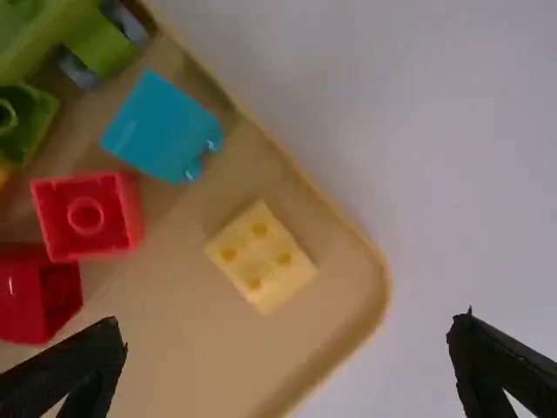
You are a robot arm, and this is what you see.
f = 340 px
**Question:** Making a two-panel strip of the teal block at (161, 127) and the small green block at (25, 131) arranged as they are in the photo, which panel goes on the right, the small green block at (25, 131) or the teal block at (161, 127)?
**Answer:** the teal block

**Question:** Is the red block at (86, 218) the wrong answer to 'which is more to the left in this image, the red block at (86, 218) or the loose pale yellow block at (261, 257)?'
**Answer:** no

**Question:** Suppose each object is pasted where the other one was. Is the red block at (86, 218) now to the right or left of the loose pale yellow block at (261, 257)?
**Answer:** right

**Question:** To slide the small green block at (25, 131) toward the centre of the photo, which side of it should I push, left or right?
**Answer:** left

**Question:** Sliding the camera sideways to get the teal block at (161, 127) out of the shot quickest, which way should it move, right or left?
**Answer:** right

